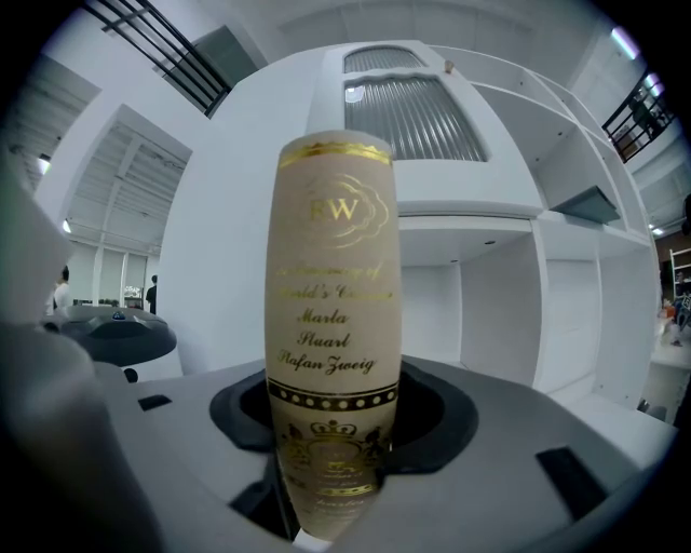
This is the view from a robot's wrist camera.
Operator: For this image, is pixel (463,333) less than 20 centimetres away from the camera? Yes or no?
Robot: no
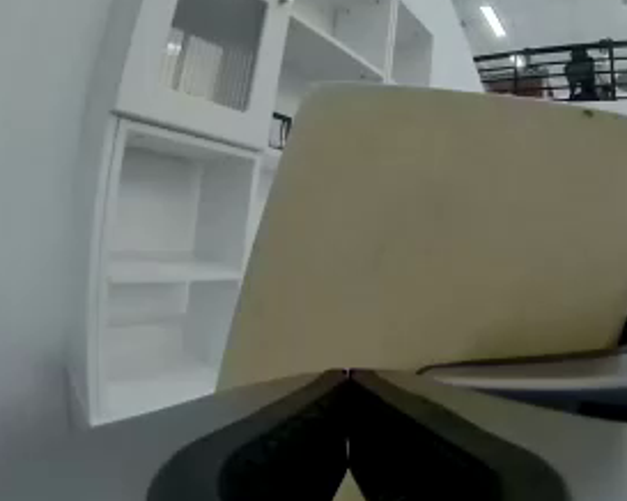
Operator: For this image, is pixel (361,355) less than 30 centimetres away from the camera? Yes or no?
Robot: yes
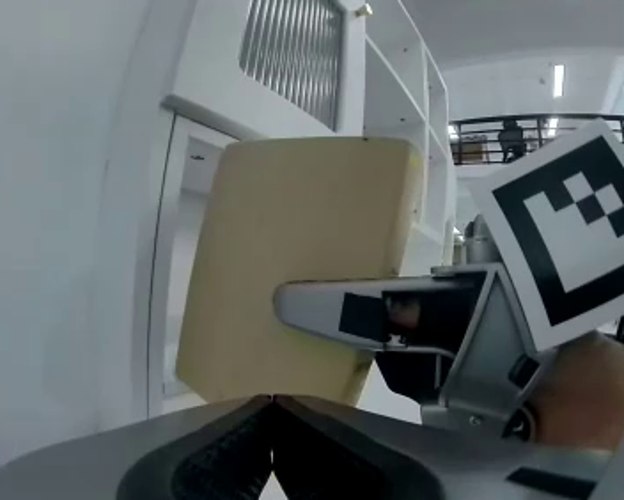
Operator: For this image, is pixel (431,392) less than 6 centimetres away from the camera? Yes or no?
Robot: no
